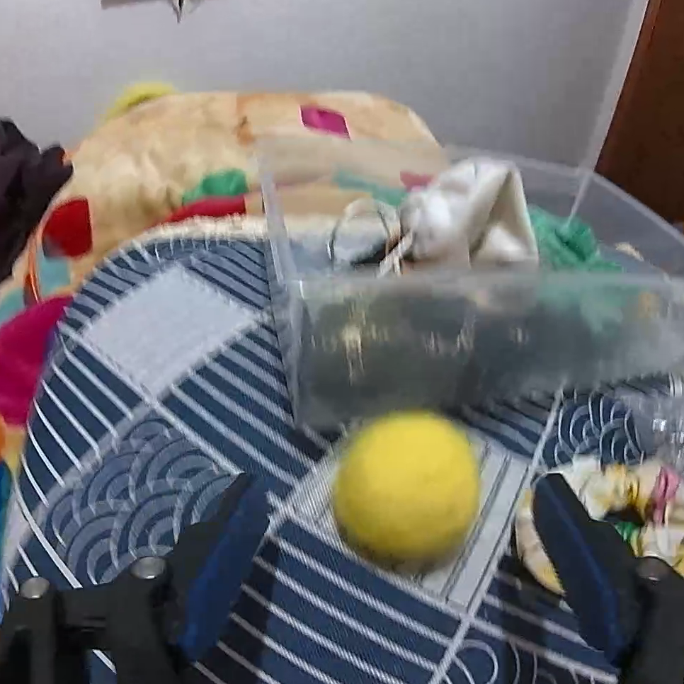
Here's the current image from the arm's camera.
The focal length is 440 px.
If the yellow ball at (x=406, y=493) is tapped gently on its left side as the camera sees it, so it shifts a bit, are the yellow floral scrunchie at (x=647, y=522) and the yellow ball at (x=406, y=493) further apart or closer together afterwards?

closer together

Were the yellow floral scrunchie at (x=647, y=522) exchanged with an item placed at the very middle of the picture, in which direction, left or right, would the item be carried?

right

